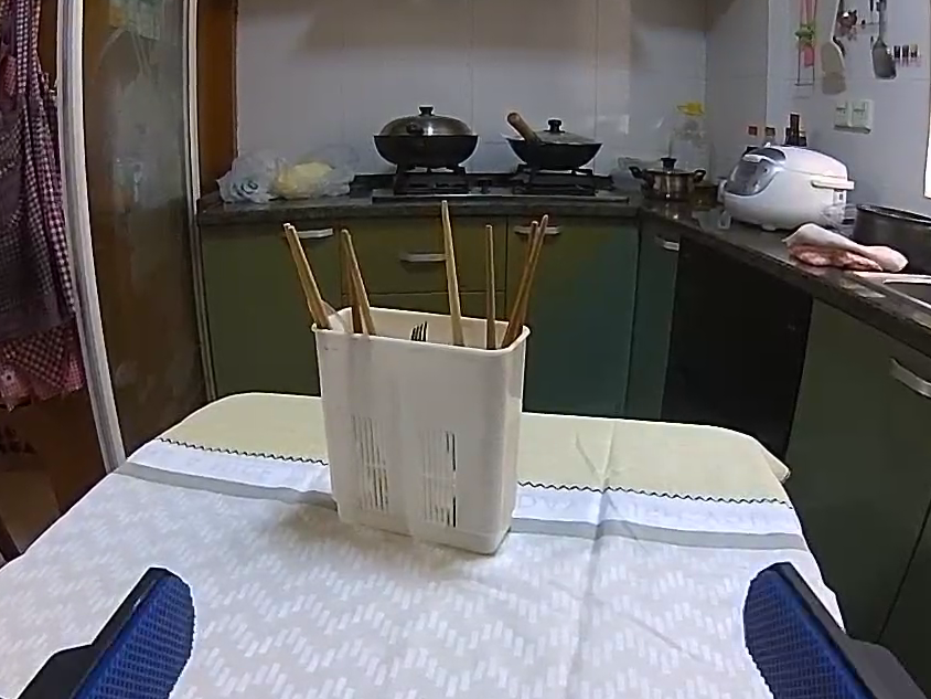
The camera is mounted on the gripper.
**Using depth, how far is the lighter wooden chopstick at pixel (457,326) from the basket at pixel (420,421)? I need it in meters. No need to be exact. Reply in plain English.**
About 0.07 m apart.

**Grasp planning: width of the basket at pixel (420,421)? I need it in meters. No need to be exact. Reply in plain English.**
Approximately 0.14 m.

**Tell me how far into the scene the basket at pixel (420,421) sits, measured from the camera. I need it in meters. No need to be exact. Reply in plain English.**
Depth: 0.45 m.

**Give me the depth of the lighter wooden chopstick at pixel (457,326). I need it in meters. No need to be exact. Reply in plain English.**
0.48 m or so.

